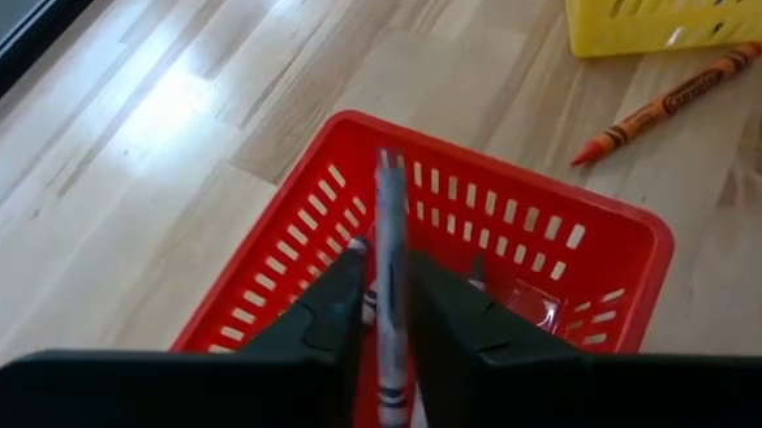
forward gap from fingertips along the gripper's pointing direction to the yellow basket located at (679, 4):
8.5 centimetres
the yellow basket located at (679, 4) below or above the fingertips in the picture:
above
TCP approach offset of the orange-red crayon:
9.3 centimetres
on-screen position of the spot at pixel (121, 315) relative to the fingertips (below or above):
below
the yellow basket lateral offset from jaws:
12.1 centimetres to the right
